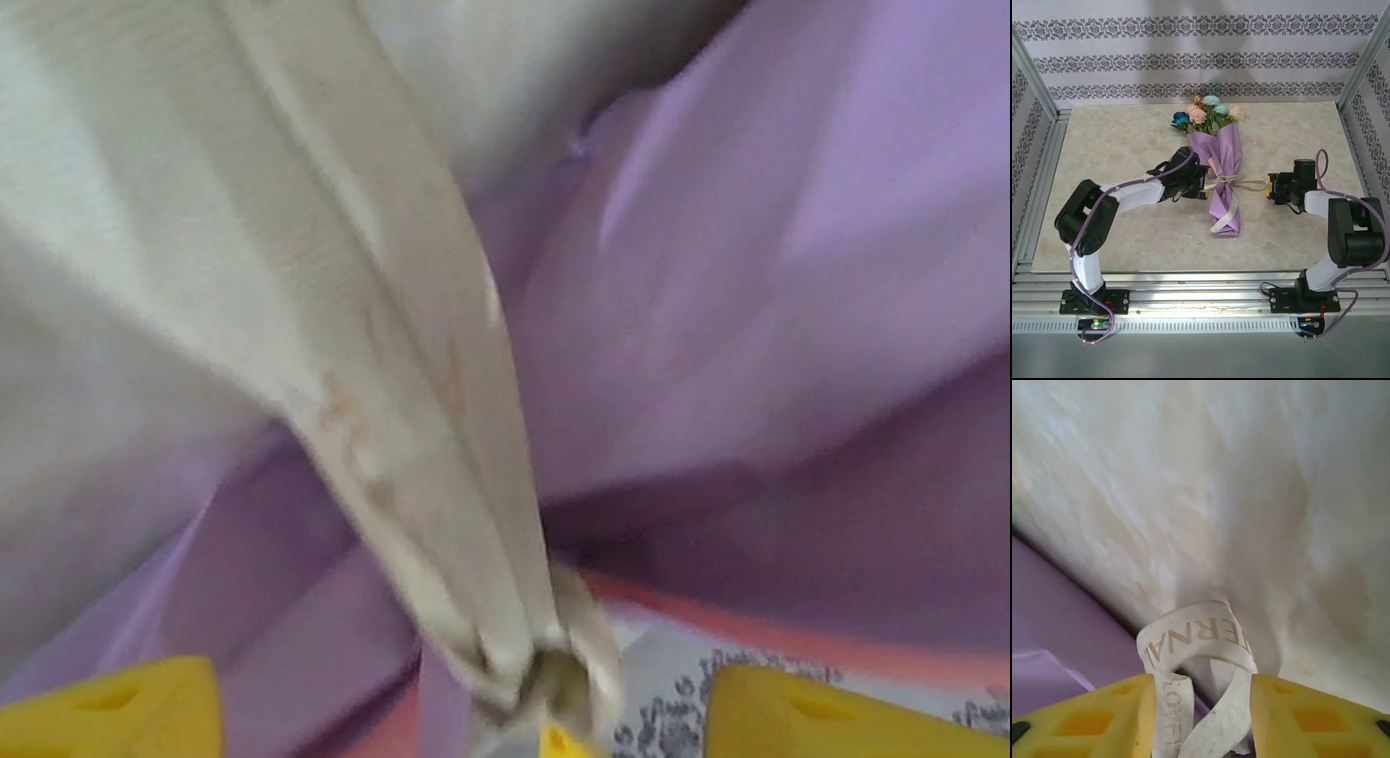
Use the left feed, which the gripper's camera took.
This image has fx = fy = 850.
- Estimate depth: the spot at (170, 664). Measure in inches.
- about 3.3 inches
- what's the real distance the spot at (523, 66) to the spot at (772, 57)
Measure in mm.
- about 35 millimeters
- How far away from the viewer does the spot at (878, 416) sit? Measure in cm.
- about 12.2 centimeters
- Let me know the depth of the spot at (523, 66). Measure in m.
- about 0.124 meters
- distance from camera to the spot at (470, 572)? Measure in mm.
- about 108 millimeters
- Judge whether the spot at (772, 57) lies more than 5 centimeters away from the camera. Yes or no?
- yes
